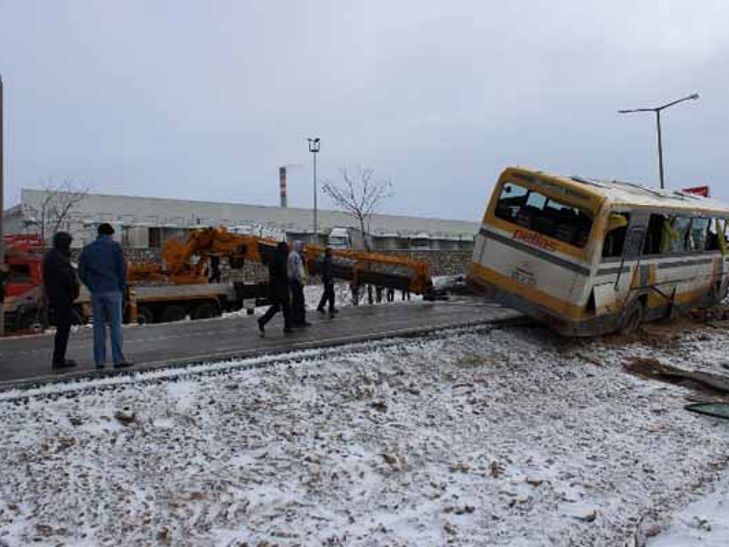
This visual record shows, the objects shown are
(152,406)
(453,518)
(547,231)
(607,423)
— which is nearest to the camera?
(453,518)

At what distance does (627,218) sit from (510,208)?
2.17 metres

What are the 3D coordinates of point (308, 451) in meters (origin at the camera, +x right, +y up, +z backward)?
(-0.57, -1.80, -6.73)

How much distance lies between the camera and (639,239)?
42.8 feet

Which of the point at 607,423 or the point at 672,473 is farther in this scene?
the point at 607,423

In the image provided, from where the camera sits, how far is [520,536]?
18.8ft

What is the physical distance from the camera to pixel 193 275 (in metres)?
20.0

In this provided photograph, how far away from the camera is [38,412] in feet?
22.0

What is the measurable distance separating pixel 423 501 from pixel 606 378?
5.88m

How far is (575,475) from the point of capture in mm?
7058

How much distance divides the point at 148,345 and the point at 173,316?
7.35 m

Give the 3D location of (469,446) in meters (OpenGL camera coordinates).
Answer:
(1.19, -1.95, -7.48)

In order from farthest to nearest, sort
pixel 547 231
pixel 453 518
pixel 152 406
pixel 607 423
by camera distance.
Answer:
pixel 547 231 → pixel 607 423 → pixel 152 406 → pixel 453 518

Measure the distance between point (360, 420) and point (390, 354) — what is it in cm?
273

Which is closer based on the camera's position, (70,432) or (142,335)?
(70,432)

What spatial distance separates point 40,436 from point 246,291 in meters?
14.0

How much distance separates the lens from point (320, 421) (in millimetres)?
7502

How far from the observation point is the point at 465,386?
9.45 metres

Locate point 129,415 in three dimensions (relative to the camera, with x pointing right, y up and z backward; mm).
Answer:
(-2411, -1452, -6876)

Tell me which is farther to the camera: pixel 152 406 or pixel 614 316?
pixel 614 316

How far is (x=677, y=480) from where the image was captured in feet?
23.6

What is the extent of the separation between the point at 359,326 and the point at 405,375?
181 inches

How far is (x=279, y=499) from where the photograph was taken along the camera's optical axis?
583cm
